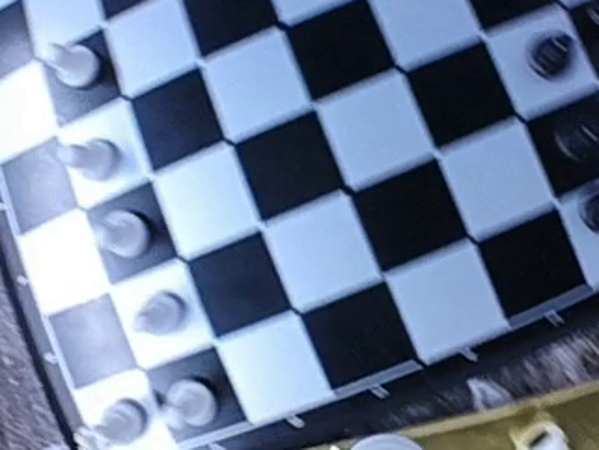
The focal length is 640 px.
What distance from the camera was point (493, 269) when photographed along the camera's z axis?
20.8 centimetres

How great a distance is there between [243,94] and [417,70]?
0.061 m

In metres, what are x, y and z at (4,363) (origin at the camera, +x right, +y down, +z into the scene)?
(-0.130, 0.062, 0.258)

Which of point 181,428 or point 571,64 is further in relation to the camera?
point 181,428

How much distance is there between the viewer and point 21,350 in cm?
25.6

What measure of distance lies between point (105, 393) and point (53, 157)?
0.091 m

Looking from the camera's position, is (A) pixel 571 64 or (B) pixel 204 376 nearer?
(A) pixel 571 64

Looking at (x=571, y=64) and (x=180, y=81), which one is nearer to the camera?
(x=571, y=64)

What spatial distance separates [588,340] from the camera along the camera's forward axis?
217mm

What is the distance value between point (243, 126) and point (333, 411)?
0.341ft

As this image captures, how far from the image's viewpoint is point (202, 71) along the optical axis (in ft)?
0.736

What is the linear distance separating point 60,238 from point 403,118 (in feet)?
0.444

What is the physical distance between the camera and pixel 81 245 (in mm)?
233

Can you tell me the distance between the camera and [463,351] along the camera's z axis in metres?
0.210

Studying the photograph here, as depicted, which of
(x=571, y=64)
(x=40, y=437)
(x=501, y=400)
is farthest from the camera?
(x=40, y=437)

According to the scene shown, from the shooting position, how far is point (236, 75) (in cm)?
22.2

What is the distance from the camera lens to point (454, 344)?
21.0cm

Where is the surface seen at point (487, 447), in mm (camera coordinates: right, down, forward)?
(68, 84, 222)

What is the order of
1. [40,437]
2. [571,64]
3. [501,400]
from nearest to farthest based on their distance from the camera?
1. [571,64]
2. [501,400]
3. [40,437]

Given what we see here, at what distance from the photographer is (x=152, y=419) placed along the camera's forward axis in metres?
0.228

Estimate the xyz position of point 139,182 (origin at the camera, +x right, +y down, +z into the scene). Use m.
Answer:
(-0.059, -0.015, 0.229)

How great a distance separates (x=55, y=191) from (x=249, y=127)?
0.265ft

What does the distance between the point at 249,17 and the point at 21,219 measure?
118mm
